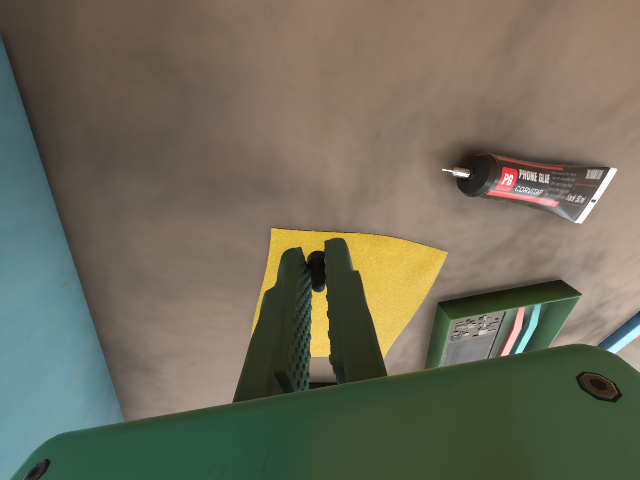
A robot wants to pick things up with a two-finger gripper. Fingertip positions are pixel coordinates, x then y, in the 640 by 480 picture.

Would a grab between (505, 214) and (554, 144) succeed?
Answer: Yes

